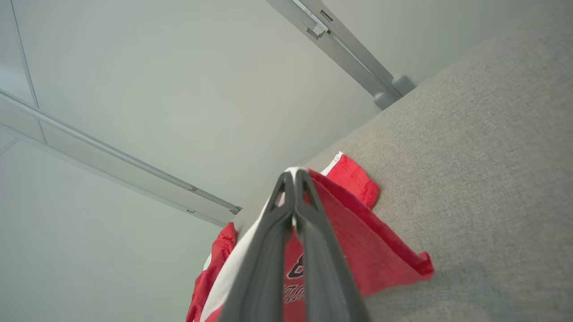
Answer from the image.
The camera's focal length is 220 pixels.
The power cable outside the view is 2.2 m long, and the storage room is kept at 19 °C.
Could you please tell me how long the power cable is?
2.2 m
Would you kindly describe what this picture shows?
A robot gripper is over a red and white garment lying on a speckled grey surface, with pale panels behind it.
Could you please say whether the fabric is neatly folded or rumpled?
The fabric is rumpled.
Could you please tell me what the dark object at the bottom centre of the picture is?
The gripper's fingers
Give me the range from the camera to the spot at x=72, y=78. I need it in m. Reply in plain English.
0.712m from the camera.
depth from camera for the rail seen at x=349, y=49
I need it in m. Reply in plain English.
Looks like 0.550m.
